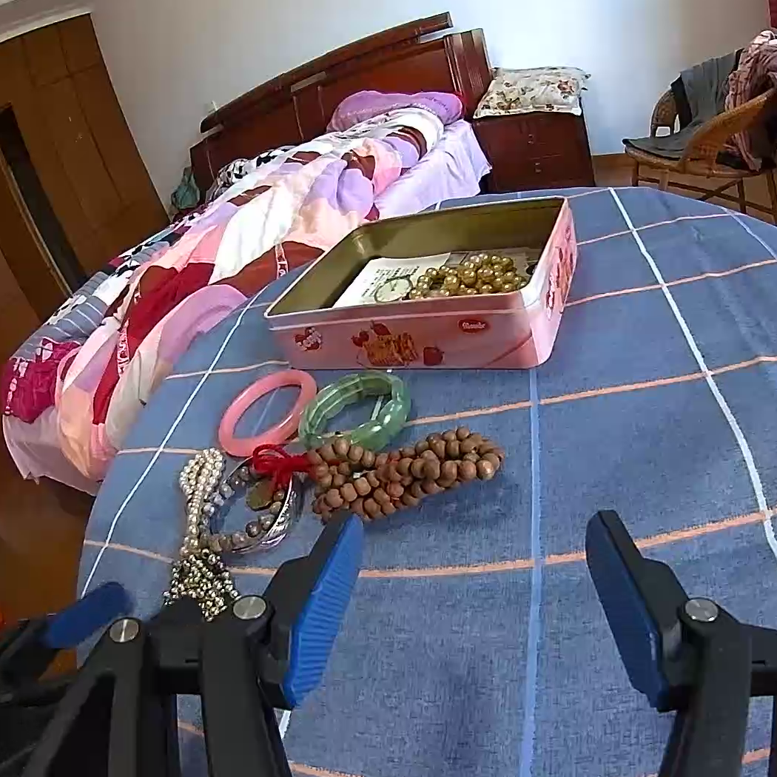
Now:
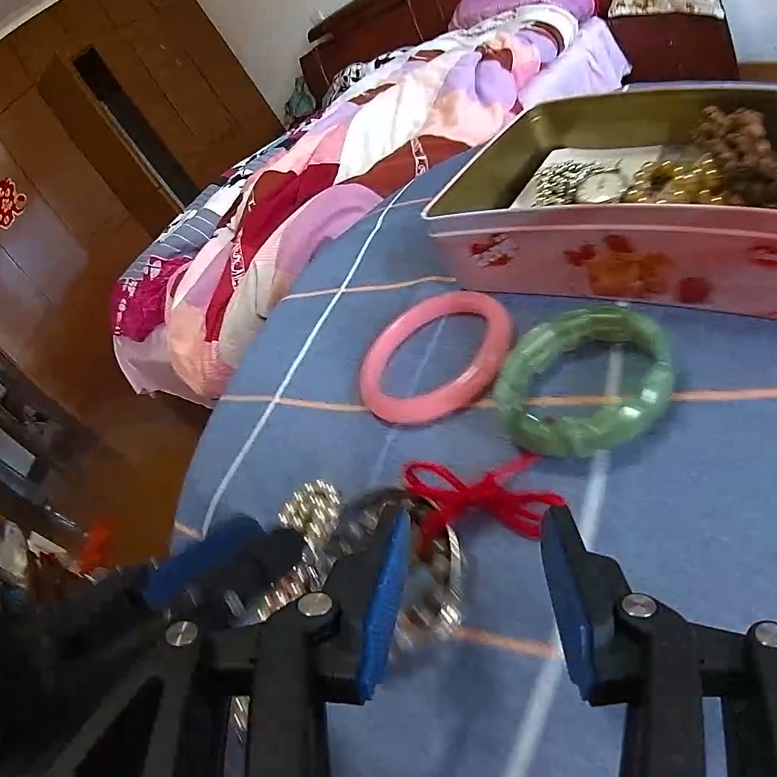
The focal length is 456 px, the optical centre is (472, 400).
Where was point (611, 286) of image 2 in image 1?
[383, 359]
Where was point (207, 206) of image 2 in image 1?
[96, 293]
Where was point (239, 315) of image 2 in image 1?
[124, 400]
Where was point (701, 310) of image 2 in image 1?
[442, 368]
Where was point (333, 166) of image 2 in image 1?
[209, 266]
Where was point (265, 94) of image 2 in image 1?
[154, 181]
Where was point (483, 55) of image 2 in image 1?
[348, 163]
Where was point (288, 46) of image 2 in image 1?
[180, 135]
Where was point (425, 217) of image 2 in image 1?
[267, 316]
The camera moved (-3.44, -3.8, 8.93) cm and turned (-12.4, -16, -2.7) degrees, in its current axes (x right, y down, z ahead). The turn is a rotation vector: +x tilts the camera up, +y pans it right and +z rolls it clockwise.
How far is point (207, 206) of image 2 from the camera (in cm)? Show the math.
Same point in image 1: (96, 293)
Lens distortion: too large to triangulate
Estimated depth ≈ 106.9 cm
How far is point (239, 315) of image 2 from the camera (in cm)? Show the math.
Same point in image 1: (124, 400)
Lens distortion: too large to triangulate
Estimated depth ≈ 66.6 cm
